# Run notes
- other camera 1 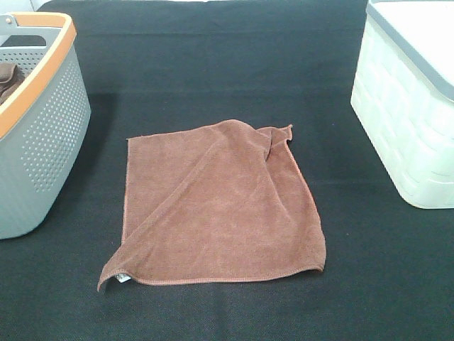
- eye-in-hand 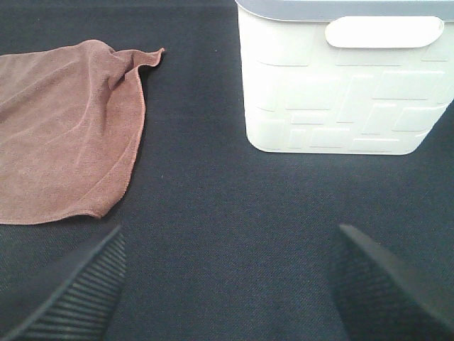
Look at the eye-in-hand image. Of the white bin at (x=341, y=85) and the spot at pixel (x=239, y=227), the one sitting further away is the spot at pixel (x=239, y=227).
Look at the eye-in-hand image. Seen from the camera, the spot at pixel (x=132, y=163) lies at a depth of 44.2 centimeters.
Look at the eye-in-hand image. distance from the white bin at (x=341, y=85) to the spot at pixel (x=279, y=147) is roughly 11.7 centimeters
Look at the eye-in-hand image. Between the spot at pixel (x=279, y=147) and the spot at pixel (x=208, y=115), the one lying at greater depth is the spot at pixel (x=208, y=115).
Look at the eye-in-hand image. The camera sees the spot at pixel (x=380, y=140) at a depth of 40.6 centimeters.
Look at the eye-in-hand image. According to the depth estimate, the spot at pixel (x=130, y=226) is 39.8 centimeters from the camera.
